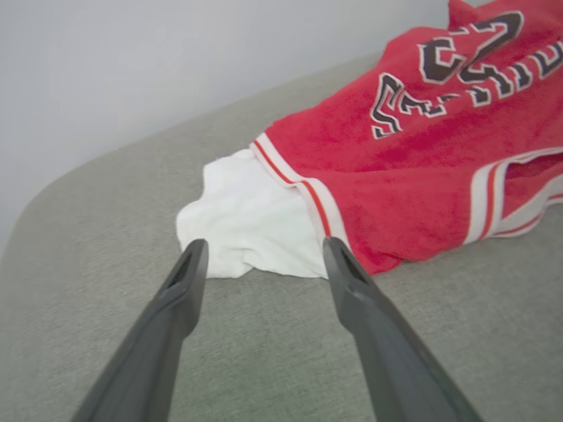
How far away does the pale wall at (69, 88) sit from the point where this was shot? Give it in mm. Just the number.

410

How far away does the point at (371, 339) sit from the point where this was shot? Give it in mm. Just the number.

71

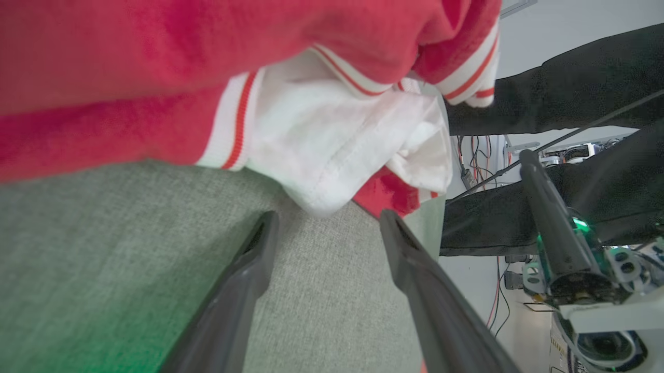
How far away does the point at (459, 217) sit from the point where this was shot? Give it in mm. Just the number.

611

